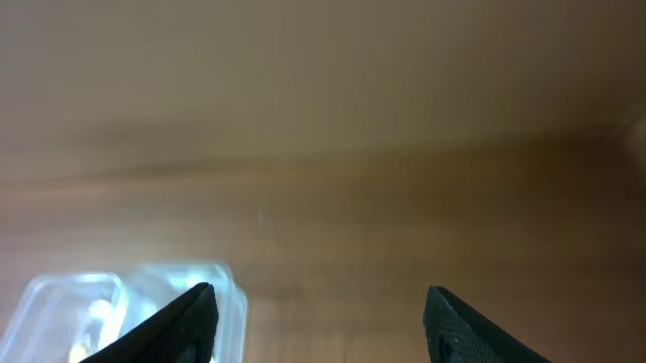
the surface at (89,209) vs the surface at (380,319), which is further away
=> The surface at (89,209)
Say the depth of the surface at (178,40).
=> Around 0.378 meters
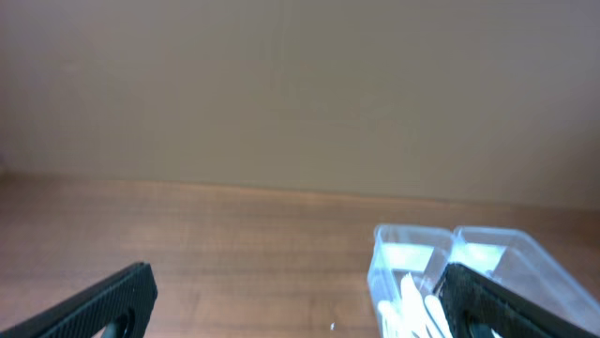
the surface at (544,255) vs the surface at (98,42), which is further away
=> The surface at (98,42)
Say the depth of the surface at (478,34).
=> Around 0.539 meters
